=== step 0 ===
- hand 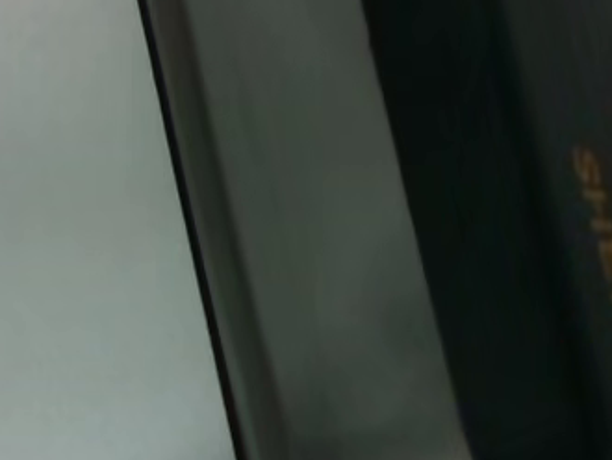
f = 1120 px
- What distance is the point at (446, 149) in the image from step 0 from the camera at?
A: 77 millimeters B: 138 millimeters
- B
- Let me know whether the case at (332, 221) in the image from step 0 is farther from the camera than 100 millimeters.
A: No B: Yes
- B
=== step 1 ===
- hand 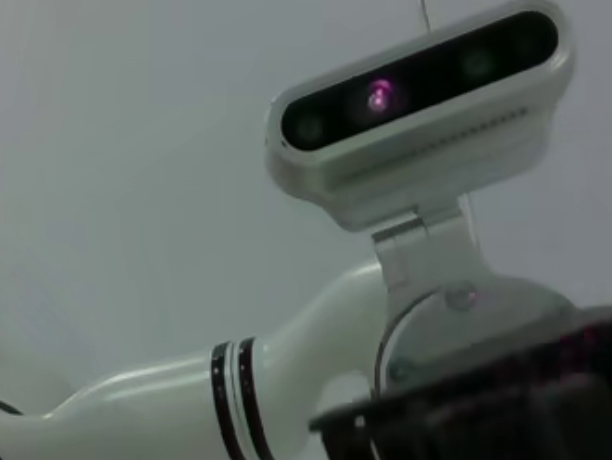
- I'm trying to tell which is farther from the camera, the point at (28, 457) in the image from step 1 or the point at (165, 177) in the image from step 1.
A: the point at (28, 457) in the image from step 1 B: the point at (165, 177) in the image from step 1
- B
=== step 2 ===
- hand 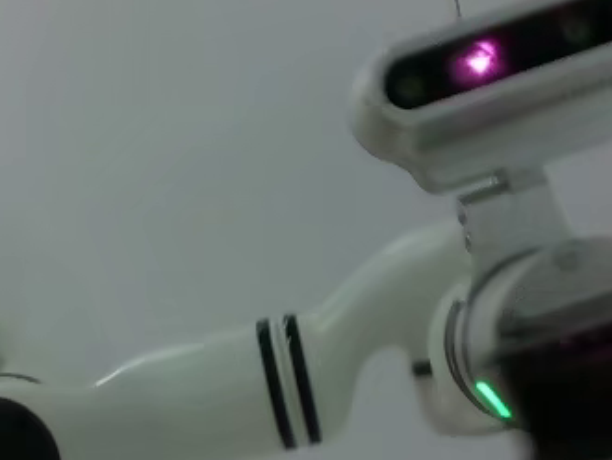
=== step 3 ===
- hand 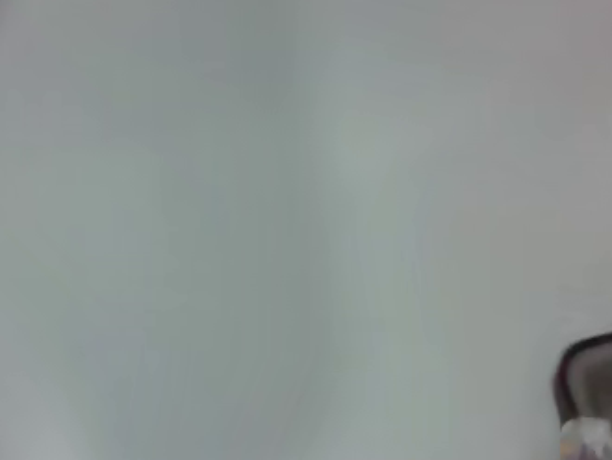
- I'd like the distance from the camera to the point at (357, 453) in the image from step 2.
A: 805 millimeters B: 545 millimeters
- A
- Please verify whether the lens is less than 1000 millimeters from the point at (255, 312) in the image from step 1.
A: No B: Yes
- B
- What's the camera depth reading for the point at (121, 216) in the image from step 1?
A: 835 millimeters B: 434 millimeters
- A
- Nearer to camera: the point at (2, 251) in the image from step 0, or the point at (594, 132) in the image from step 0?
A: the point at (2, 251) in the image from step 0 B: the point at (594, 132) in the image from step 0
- B
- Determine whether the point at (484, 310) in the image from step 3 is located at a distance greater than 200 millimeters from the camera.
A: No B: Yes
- B
